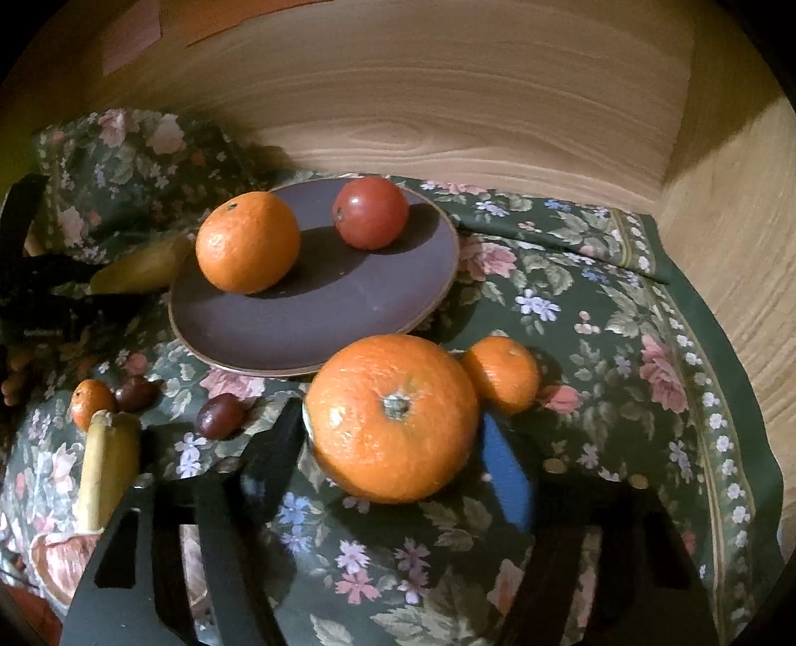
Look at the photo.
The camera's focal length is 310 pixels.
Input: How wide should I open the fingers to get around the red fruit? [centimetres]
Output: 4.8 cm
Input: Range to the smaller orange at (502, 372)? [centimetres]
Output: 11.6 cm
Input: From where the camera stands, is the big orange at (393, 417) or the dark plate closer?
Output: the big orange
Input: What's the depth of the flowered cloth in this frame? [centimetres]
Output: 15.4 cm
